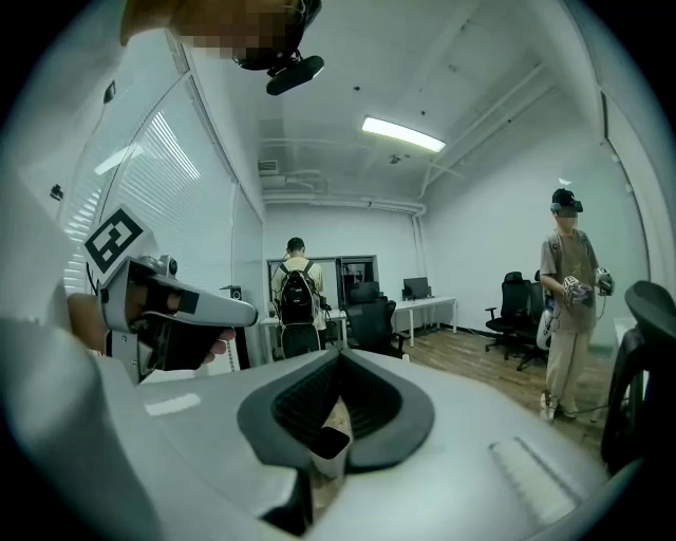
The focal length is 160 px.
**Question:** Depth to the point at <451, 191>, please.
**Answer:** ~2.71 meters

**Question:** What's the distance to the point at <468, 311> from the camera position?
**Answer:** ~2.61 meters

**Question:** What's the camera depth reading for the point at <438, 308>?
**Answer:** ~3.38 meters

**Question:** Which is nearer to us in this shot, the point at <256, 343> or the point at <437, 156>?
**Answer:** The point at <256, 343>

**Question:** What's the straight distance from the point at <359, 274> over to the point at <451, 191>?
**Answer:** ~2.65 meters

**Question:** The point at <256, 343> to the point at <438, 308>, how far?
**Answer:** ~3.78 meters

